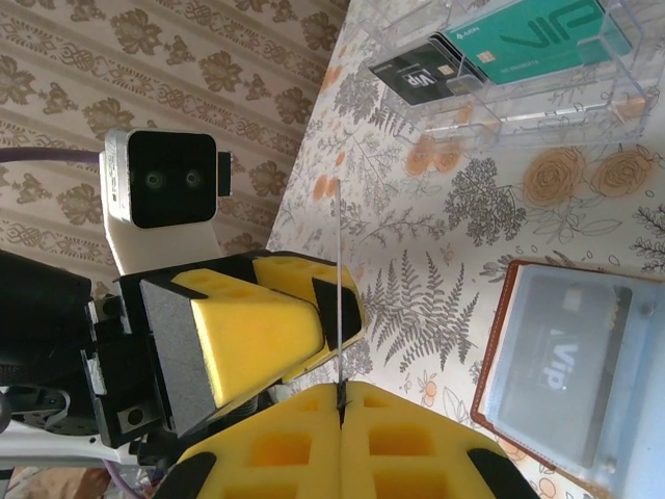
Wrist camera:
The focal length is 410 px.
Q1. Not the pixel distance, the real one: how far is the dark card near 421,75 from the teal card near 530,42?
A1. About 0.099 m.

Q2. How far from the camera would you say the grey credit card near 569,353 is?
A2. Around 0.202 m.

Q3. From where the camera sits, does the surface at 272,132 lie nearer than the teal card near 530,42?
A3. no

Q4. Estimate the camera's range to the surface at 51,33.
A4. That's 0.576 m.

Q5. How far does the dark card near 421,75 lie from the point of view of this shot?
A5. Close to 0.315 m.

